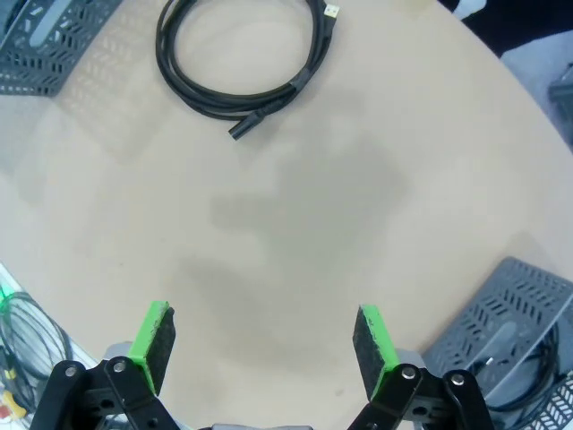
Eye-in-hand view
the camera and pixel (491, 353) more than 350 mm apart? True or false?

false

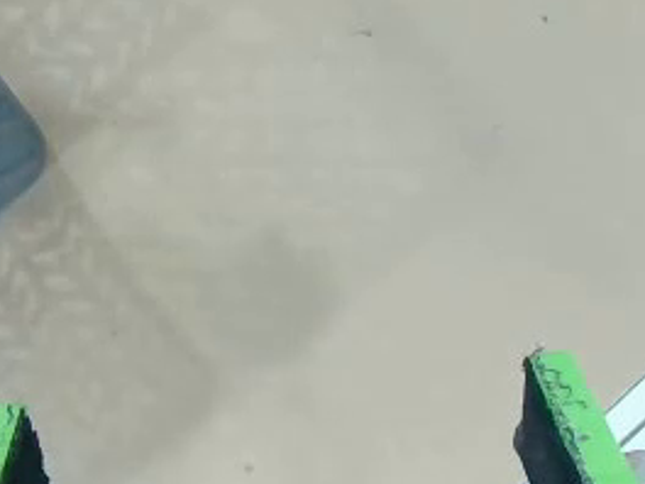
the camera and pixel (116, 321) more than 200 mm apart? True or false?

true

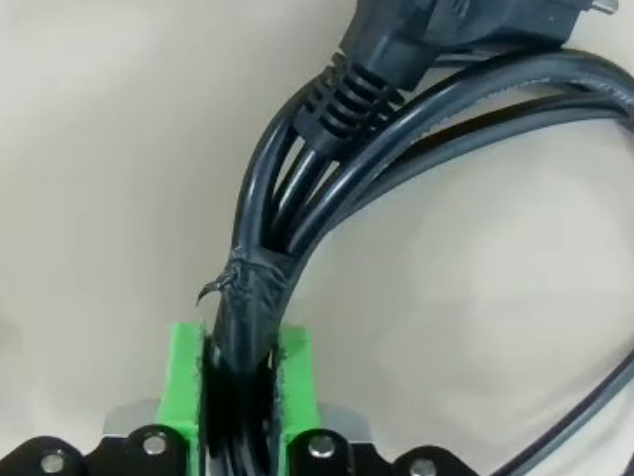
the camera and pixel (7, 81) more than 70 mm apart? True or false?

true

